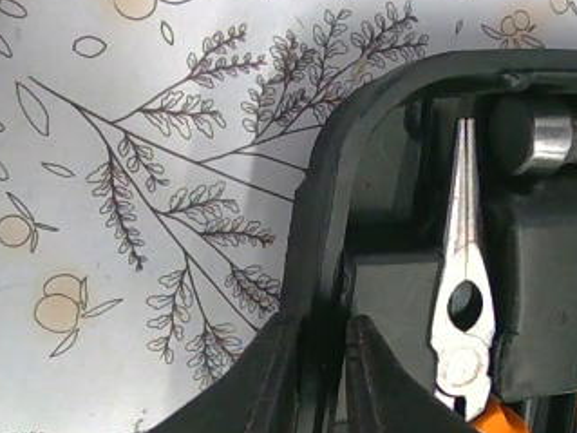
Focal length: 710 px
The camera is separated from the surface at (x=73, y=205) by 15.4 cm.
The surface at (x=375, y=62) is at a depth of 16.8 cm.
When the surface at (x=500, y=294) and the surface at (x=250, y=366) are compared by distance to the camera, the closer is the surface at (x=250, y=366).
